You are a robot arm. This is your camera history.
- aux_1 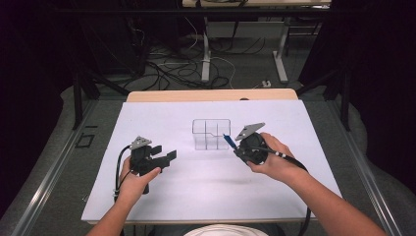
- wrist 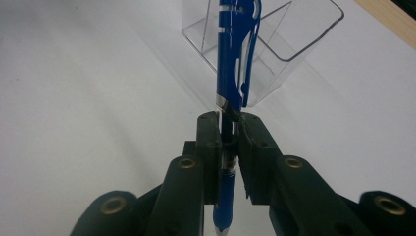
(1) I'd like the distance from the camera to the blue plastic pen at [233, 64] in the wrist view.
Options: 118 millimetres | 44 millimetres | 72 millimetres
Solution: 72 millimetres
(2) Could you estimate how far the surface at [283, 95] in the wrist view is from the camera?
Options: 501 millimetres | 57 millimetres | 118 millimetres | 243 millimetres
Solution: 243 millimetres
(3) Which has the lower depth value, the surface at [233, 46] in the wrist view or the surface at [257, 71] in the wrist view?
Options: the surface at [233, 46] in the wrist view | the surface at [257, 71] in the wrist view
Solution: the surface at [233, 46] in the wrist view
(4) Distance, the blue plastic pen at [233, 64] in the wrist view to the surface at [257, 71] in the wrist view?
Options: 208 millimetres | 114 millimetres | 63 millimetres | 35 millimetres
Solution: 114 millimetres
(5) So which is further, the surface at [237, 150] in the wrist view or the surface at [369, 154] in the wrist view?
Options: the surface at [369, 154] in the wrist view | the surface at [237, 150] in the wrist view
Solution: the surface at [369, 154] in the wrist view
